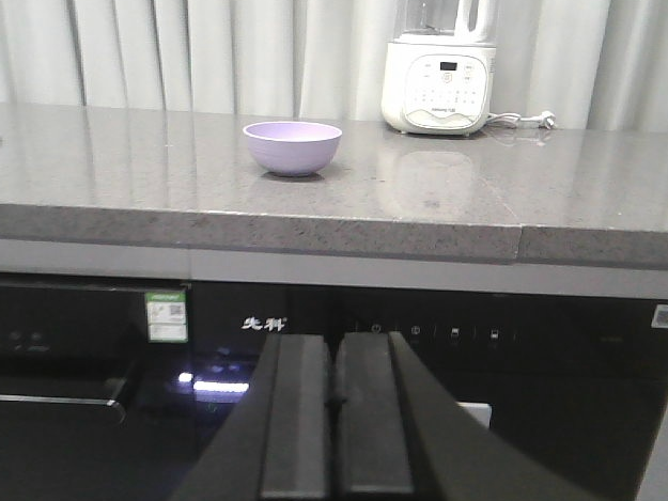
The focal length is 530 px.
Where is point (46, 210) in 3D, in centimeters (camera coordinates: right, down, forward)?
(-31.3, -4.3, 57.9)

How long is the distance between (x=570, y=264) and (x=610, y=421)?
0.767 feet

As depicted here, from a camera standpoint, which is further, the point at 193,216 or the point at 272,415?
the point at 193,216

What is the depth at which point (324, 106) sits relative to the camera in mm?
1149

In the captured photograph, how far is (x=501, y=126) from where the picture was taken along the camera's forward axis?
44.75 inches

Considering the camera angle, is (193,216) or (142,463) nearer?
(193,216)

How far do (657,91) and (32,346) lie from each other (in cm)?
128.0

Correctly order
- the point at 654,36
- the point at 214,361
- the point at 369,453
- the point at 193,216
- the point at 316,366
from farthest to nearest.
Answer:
the point at 654,36 > the point at 214,361 > the point at 193,216 > the point at 316,366 > the point at 369,453

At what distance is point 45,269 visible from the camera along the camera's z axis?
61.6 centimetres

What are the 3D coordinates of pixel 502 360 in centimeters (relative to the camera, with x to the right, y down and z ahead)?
(20.5, 13.4, 65.1)

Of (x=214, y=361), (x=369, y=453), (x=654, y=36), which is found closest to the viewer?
(x=369, y=453)

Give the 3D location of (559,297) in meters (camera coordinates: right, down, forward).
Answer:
(0.262, 0.054, 0.620)

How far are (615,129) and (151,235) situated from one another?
3.388ft

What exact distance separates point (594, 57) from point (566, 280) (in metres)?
0.712

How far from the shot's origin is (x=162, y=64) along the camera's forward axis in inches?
44.14

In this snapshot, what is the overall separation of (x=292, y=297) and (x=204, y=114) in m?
0.660

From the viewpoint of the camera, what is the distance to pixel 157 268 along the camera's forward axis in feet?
2.013

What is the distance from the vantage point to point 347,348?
0.110m

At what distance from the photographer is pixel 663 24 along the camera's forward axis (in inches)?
43.57

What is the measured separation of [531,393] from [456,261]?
0.209 m

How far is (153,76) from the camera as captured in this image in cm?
113.2

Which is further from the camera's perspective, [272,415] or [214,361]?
[214,361]

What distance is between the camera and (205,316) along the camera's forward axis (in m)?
0.633
